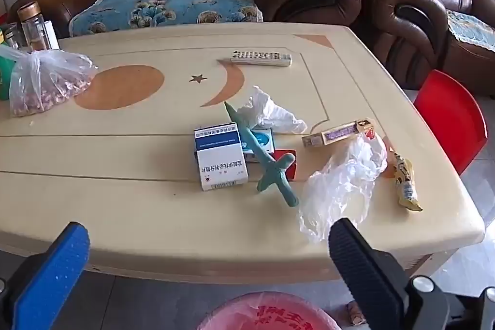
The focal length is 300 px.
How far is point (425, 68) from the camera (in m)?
1.305
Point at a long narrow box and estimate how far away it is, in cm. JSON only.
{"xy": [336, 134], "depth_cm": 39.5}
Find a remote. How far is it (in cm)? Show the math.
Location: (262, 57)
Endpoints: (231, 56), (291, 60)
Size in pixels = √((291 - 231)² + (60 - 56)²) = 60 px
Real size ≈ 14.0 cm
Depth = focal length · real size / size in pixels = 300 · 14.0 / 60 = 70.0 cm
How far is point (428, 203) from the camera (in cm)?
34.3
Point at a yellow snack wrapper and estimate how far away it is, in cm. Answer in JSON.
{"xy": [408, 179], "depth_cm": 34.4}
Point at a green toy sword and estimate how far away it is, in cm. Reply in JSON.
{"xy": [262, 154], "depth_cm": 39.1}
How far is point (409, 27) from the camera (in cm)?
116.0
